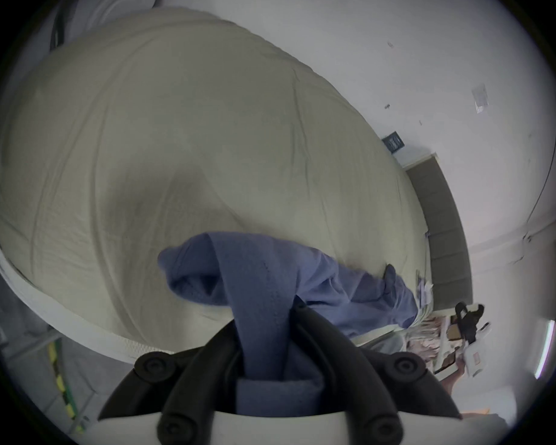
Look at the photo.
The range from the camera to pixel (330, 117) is 56.8 centimetres.
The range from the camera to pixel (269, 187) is 29.6 centimetres.
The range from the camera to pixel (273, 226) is 27.6 centimetres.
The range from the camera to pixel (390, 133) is 101.5 centimetres.
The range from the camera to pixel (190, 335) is 16.2 centimetres.
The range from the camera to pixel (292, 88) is 49.5 centimetres.
